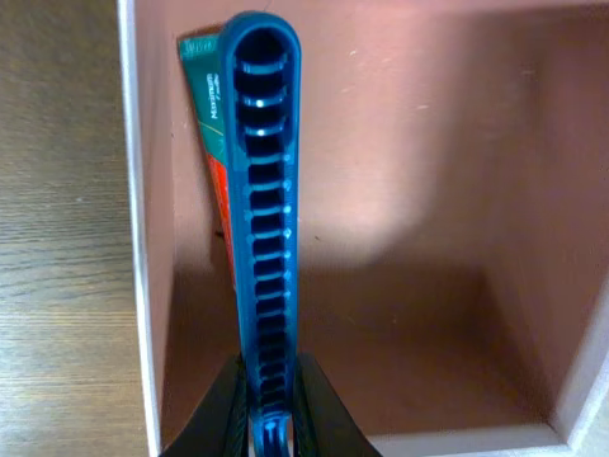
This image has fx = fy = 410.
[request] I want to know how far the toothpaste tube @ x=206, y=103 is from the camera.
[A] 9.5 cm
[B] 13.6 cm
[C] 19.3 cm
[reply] C
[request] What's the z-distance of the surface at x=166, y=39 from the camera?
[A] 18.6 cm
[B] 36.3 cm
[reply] A
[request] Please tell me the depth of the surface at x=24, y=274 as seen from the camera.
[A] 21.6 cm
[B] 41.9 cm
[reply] A
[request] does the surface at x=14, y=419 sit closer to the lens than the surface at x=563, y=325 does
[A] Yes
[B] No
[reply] B
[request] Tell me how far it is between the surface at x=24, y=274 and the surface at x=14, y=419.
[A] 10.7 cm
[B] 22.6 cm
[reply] A
